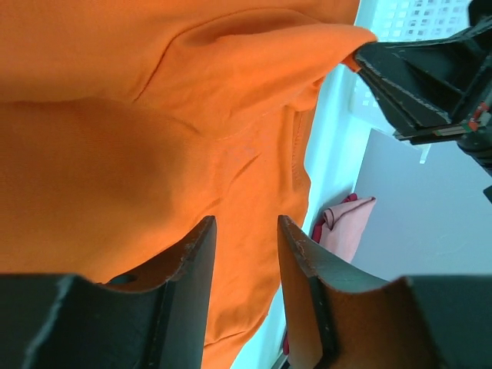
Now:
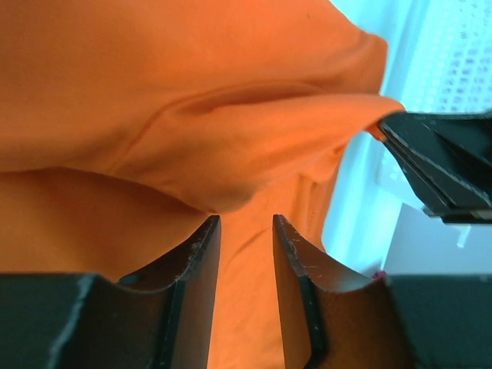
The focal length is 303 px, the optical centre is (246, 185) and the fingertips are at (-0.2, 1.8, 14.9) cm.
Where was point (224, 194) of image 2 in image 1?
[225, 122]
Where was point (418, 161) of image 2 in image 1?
[389, 88]
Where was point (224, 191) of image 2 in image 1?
[225, 119]
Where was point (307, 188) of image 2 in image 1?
[291, 117]
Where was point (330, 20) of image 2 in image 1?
out of view
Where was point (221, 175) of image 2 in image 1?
[221, 104]
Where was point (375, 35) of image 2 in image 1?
out of view
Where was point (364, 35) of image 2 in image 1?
out of view
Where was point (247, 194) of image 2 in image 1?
[243, 123]
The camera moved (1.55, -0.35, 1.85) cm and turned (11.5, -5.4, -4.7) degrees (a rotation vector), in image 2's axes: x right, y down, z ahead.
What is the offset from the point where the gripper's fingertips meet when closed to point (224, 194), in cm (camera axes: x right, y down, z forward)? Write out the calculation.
Match in image 1: (225, 122)
Lens distortion: small
Corrected for the turn = (225, 122) rotated by (-11.5, 5.4, 4.7) degrees = (256, 183)
Shift in x = 256 - 224 = 32 px
Pixels from centre = 256 - 246 = 10 px
Depth = (focal length * move right - pixels from centre * move ahead) / shift = (303 * 1.55 - 10 * 1.85) / 32 = (469.65 - 18.5) / 32 = 451.15 / 32 = 14.1 cm
Right of the camera = (x - centre x) * depth / focal length = (224 - 246) * 14.1 / 303 = -1.0 cm
Down from the camera = (y - centre y) * depth / focal length = (194 - 185) * 14.1 / 303 = 0.4 cm
Offset = (right, down, depth) - fingertips = (-1.0, 0.4, 14.1) - (-0.2, 1.8, 14.9) = (-0.8, -1.4, -0.8) cm
Would the fingertips close on that exact spot? maybe
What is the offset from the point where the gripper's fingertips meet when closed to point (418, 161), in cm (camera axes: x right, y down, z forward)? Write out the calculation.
Match in image 1: (389, 88)
Lens distortion: small
Corrected for the turn = (389, 88) rotated by (-11.5, 5.4, 4.7) degrees = (424, 162)
Shift in x = 424 - 418 = 6 px, too small to triangulate
Depth: about 18.8 cm
Right of the camera = (x - centre x) * depth / focal length = (418 - 246) * 18.8 / 303 = 10.7 cm
Down from the camera = (y - centre y) * depth / focal length = (161 - 185) * 18.8 / 303 = -1.5 cm
Offset = (right, down, depth) - fingertips = (10.7, -1.5, 18.8) - (-0.2, 1.8, 14.9) = (10.9, -3.3, 3.9) cm
Would the fingertips close on that exact spot? no
